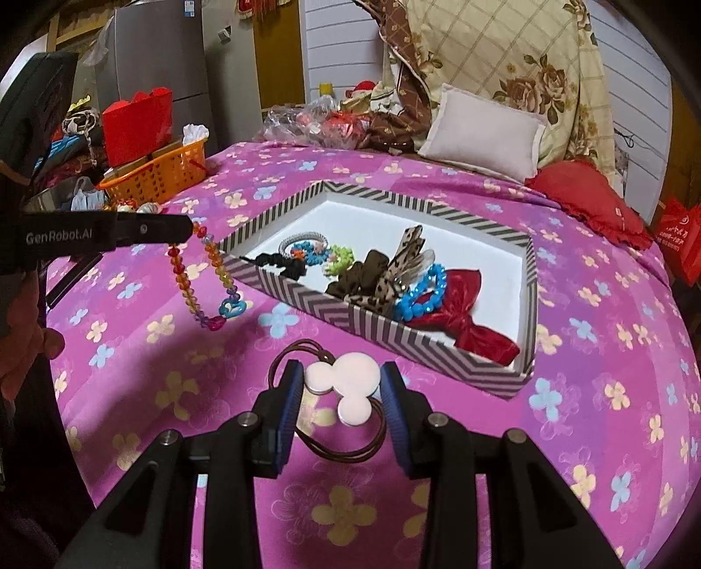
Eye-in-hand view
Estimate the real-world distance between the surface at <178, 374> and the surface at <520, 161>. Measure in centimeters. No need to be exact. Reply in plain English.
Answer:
Going straight from the surface at <178, 374> to the surface at <520, 161> covers 97 centimeters.
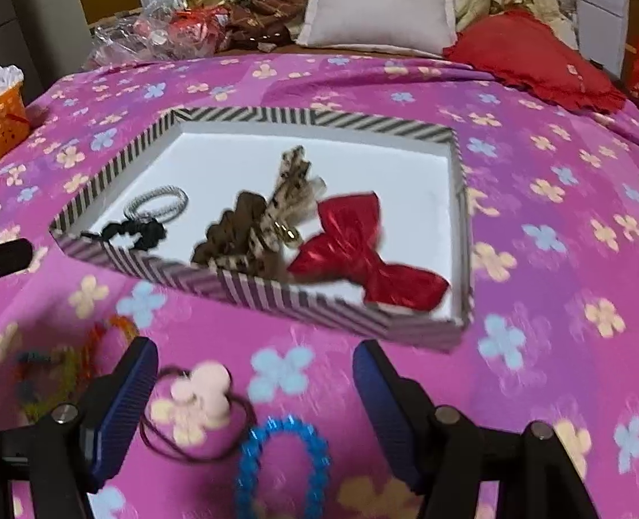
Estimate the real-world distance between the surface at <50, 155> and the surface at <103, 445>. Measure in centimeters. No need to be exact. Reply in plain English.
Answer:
Going straight from the surface at <50, 155> to the surface at <103, 445> covers 50 centimeters.
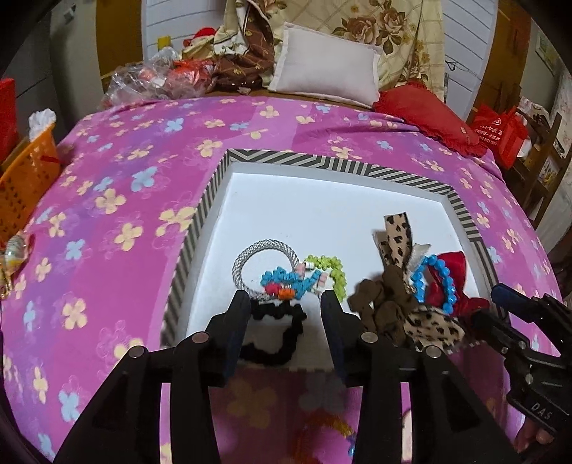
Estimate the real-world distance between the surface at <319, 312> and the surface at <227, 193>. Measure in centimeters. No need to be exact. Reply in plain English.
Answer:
Going straight from the surface at <319, 312> to the surface at <227, 193> covers 16 centimeters.
